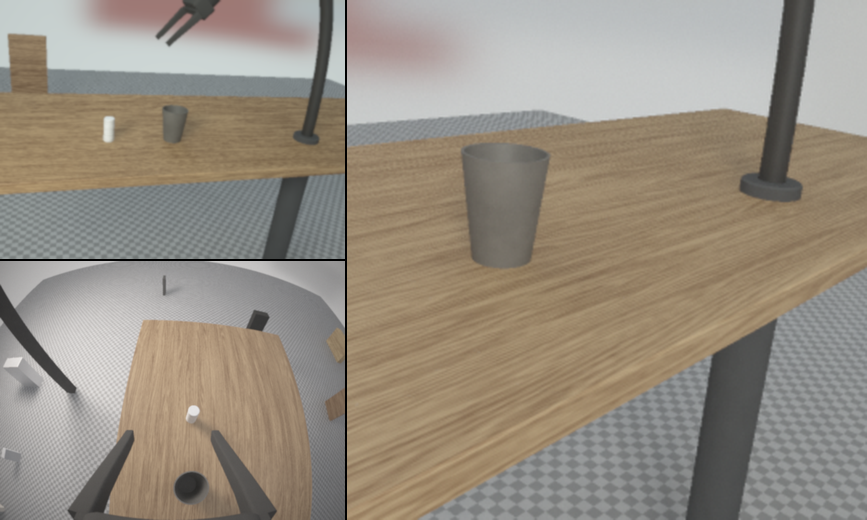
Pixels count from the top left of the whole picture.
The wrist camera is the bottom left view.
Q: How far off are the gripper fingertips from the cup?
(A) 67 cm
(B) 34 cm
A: B
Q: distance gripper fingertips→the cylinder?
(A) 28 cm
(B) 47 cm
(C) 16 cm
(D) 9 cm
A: A
